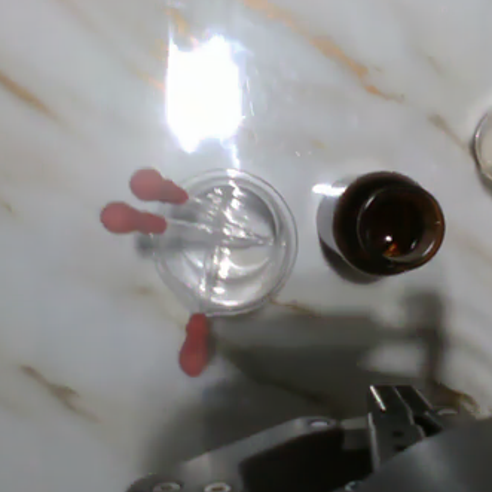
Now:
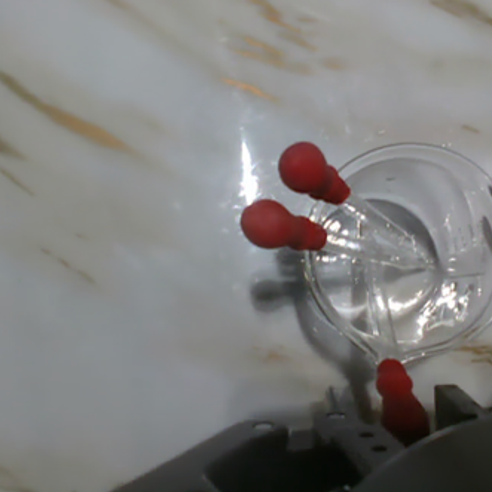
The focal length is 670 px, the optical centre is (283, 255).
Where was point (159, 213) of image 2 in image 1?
[74, 170]
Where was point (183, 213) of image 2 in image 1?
[92, 173]
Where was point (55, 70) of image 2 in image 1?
[5, 45]
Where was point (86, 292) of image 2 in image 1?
[10, 220]
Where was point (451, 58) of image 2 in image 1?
[314, 87]
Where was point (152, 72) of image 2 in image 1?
[82, 59]
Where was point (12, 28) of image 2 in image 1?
out of view
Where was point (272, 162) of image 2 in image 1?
[166, 145]
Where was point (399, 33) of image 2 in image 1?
[278, 61]
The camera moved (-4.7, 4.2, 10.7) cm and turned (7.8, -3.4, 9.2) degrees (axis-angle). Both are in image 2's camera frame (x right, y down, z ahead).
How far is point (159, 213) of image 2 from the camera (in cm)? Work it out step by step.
Same point in image 1: (74, 170)
Lens distortion: small
Without the rotation = (74, 170) rotated by (-7.8, 3.4, -9.2) degrees = (114, 293)
Disparity in y = 293 - 213 = 80 px
Pixels from centre = 293 - 255 = 38 px
Depth = (focal length × move down - pixels from centre × move ahead) / disparity = (670 × 4.2 - 38 × 10.7) / 80 = (2814 - 406.6) / 80 = 2407.4 / 80 = 30.1 cm
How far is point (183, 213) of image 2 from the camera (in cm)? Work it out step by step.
Same point in image 1: (92, 173)
Lens distortion: small
Without the rotation = (92, 173) rotated by (-7.8, 3.4, -9.2) degrees = (132, 293)
Disparity in y = 293 - 213 = 80 px
Pixels from centre = 293 - 255 = 38 px
Depth = (focal length × move down - pixels from centre × move ahead) / disparity = (670 × 4.2 - 38 × 10.7) / 80 = (2814 - 406.6) / 80 = 2407.4 / 80 = 30.1 cm
